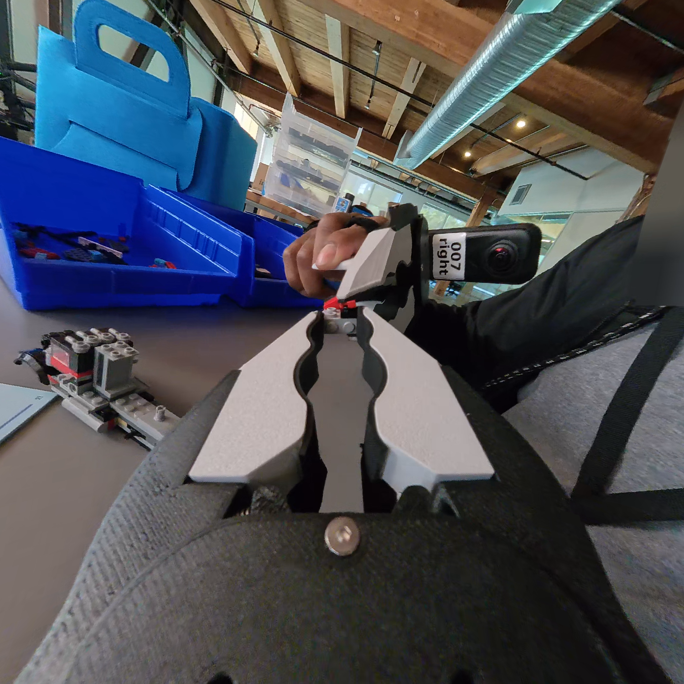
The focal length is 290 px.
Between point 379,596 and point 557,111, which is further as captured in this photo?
point 557,111

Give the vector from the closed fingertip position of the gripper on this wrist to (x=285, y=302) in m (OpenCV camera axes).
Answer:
(-0.095, -0.049, 0.328)

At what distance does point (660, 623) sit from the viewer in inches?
5.39

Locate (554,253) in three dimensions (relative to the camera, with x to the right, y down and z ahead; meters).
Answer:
(3.317, -1.390, 4.487)

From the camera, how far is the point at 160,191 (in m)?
0.454

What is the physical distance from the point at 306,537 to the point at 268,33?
6765 mm

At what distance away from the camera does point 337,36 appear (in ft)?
13.031

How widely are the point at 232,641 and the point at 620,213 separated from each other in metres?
5.374

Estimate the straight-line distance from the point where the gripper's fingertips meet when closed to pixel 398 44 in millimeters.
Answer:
4317

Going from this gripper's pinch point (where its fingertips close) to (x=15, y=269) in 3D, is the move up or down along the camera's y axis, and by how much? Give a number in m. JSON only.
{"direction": "up", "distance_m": 0.039}

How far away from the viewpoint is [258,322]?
1.336 feet

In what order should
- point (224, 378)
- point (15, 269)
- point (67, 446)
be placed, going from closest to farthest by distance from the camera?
1. point (224, 378)
2. point (67, 446)
3. point (15, 269)

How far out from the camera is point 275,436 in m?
0.072

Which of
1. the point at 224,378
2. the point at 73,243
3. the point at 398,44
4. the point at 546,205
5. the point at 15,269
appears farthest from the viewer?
the point at 546,205

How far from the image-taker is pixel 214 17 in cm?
480.3

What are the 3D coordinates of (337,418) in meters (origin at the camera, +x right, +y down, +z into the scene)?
(-0.005, 0.074, 0.281)

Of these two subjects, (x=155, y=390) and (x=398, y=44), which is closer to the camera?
(x=155, y=390)

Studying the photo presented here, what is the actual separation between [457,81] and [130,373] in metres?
4.063

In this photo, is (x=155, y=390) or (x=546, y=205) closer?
(x=155, y=390)

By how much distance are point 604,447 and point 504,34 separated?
3102 mm

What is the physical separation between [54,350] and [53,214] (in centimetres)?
39.8

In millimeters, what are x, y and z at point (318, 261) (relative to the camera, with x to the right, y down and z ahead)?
(-15, -50, 176)

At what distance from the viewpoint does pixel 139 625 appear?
41mm

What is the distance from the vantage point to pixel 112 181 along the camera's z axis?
45.5 centimetres

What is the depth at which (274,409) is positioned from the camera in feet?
0.262

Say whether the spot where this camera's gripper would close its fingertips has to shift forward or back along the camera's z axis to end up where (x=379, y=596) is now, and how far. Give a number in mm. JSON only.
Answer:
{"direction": "back", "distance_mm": 109}

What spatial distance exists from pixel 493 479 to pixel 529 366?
0.865ft
